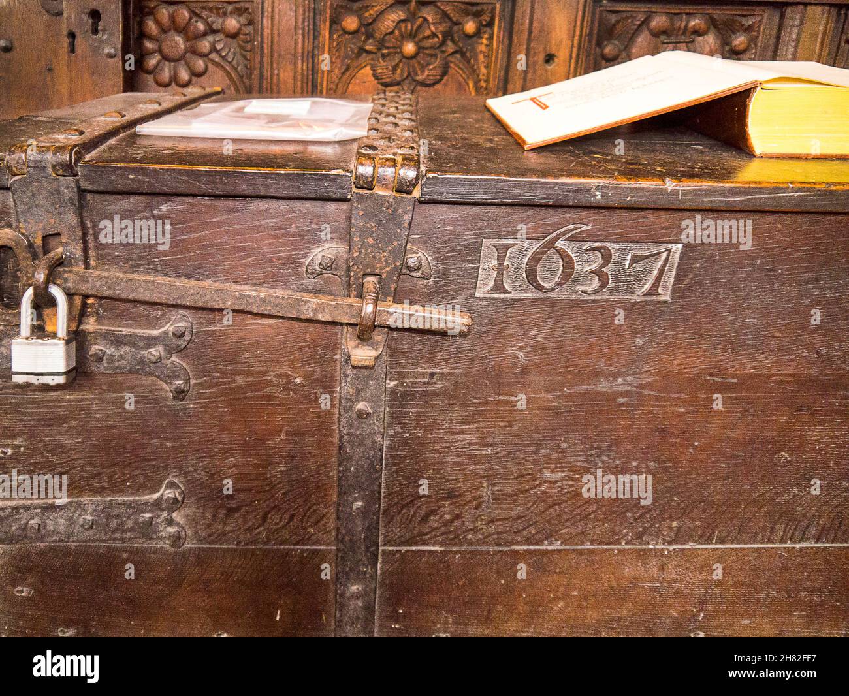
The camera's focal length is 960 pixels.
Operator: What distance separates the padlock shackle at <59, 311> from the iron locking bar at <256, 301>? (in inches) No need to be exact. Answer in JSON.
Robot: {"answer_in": 5}
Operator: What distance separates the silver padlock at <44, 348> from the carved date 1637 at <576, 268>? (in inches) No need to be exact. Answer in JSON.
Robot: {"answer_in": 15}
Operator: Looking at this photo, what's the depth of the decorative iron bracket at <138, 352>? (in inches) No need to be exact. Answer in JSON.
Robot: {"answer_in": 28}
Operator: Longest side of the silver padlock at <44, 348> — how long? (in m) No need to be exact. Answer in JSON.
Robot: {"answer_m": 0.07}
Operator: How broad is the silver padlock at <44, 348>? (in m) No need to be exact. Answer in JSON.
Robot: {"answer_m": 0.05}
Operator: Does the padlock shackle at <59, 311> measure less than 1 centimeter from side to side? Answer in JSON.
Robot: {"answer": false}
